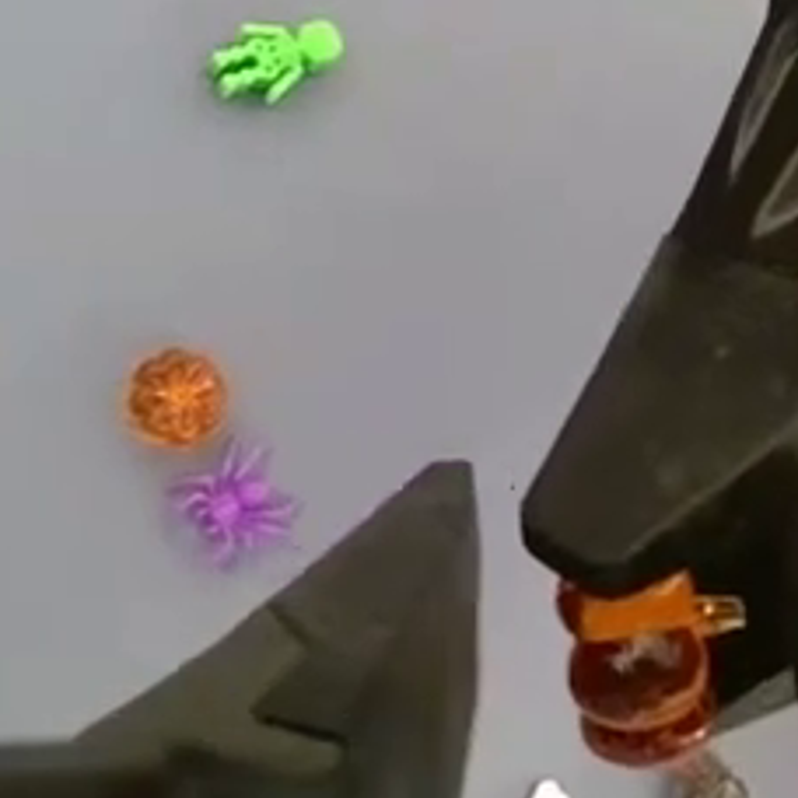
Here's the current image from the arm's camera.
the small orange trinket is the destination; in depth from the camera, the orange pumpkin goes closer
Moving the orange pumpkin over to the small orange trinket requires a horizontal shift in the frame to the right.
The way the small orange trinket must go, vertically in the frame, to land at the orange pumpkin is up.
